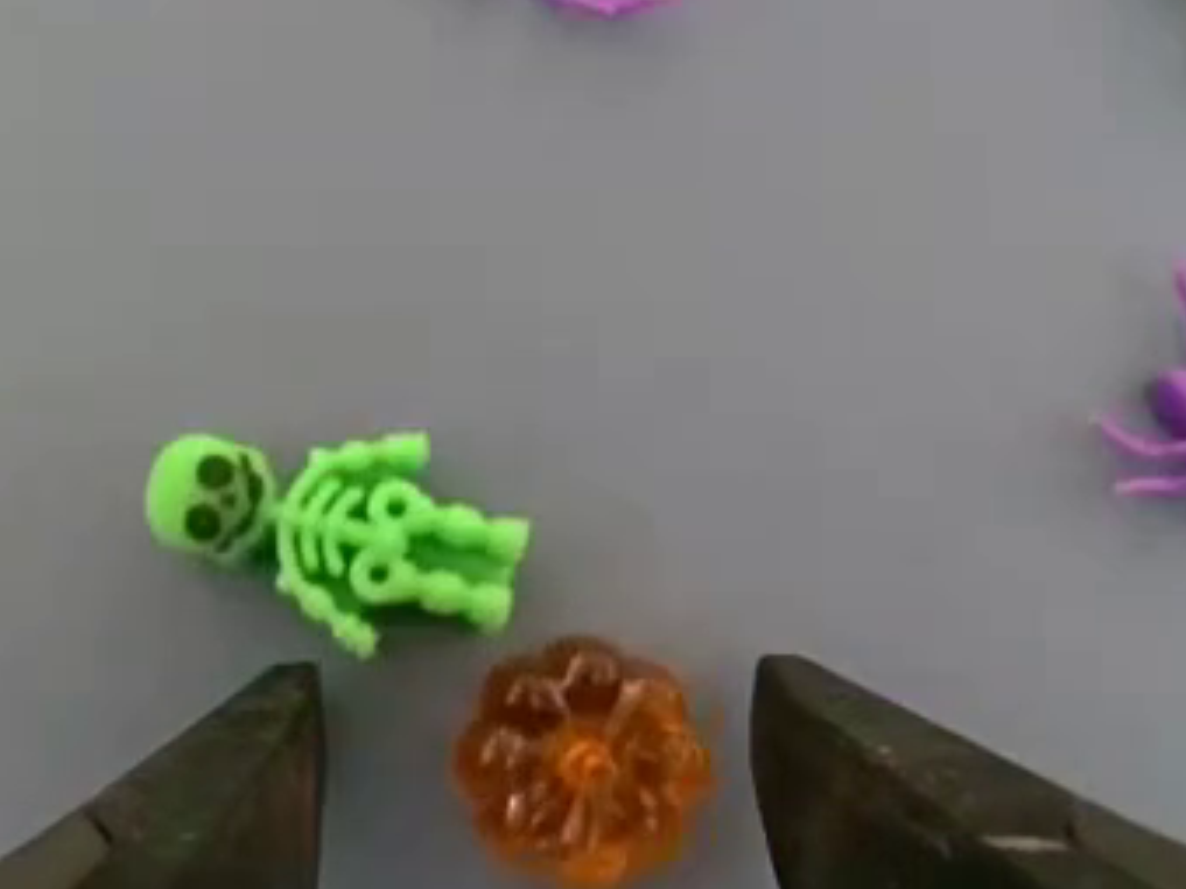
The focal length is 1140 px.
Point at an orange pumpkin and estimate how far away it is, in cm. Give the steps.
Location: (586, 754)
Edge pixels: (534, 652), (632, 880)
Size in the image = sqrt((632 - 534)^2 + (880 - 652)^2) = 248 px
Physical size: about 2.3 cm
Depth = focal length * physical size / size in the image = 1140 * 2.3 / 248 = 10.6 cm
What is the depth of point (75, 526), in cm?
11.1
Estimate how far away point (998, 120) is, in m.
0.120
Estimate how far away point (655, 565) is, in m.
0.114
